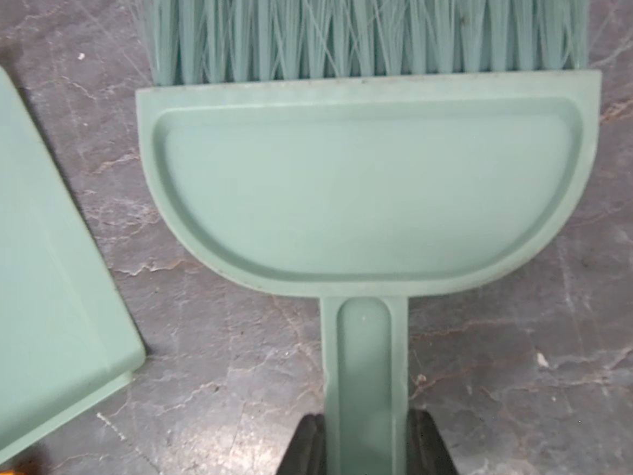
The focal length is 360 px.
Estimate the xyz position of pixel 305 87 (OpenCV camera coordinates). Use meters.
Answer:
(-0.002, -0.037, 0.094)

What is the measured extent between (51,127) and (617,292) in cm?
22.7

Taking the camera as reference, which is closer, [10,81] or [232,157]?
[232,157]

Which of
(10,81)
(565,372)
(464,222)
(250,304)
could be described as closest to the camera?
(464,222)

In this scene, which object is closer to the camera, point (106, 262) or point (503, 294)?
point (503, 294)

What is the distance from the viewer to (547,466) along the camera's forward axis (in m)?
0.11

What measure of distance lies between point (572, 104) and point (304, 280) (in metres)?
0.08

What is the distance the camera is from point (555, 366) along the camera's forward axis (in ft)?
0.36

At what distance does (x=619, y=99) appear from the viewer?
0.11 meters

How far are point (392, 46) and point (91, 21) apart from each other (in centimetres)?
14.3

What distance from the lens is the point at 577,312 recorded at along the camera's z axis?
0.360 ft

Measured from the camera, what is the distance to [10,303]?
6.74 inches

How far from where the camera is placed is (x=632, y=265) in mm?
105

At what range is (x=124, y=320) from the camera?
6.14 inches

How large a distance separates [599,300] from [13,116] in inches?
9.51

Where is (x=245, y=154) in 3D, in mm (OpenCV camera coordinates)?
(-18, -21, 100)

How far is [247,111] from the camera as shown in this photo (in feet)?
0.33

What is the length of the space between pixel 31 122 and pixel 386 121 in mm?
161

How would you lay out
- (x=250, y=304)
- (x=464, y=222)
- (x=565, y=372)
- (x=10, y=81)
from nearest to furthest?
(x=464, y=222)
(x=565, y=372)
(x=250, y=304)
(x=10, y=81)

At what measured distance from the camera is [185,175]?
10.5 cm

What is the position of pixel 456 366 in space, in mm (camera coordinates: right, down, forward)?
(48, 41, 120)

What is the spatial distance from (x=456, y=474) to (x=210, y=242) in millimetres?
76
